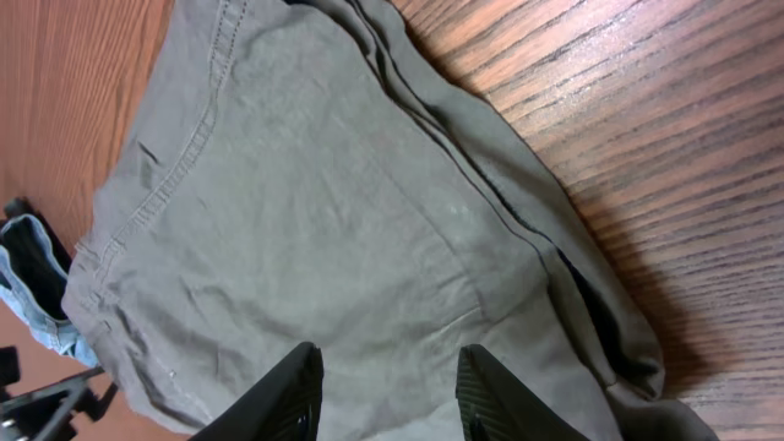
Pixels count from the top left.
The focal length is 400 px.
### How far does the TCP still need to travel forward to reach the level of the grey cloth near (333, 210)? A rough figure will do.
11 cm

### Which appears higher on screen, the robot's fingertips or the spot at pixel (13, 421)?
the robot's fingertips

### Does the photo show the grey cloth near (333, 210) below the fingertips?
no

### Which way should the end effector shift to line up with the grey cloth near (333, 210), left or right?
left

